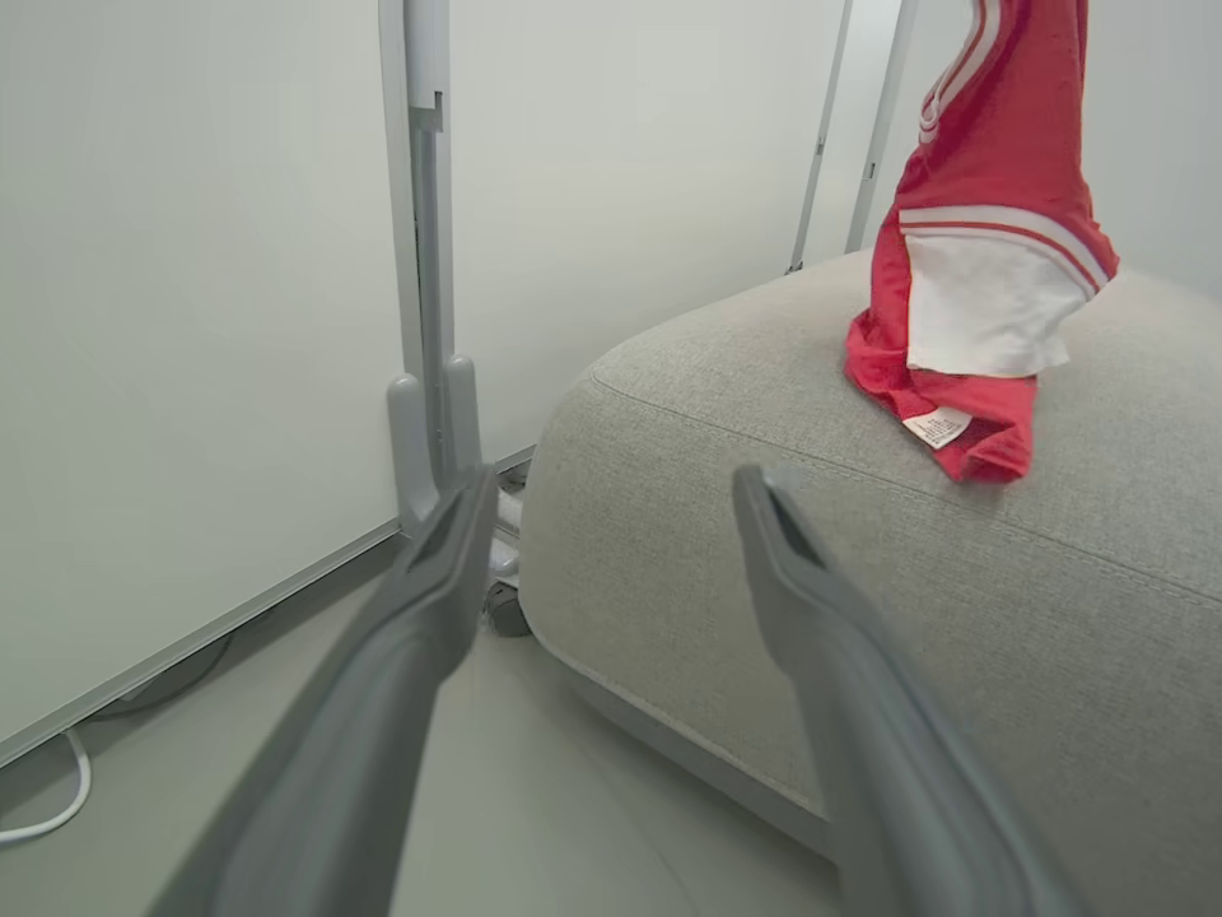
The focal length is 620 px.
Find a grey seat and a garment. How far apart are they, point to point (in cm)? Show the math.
Grey seat: pixel (1172, 606), depth ~ 26.5 cm
Garment: pixel (997, 259), depth ~ 35.0 cm
Difference across the image ~ 17.8 cm
Depth difference = 35.0 - 26.5 = 8.5 cm
Distance = sqrt(difference across the image**2 + depth difference**2) = sqrt(17.8**2 + 8.5**2) = 19.7 cm
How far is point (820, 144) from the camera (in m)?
1.381
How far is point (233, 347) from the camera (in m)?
0.478
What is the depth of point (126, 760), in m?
0.493
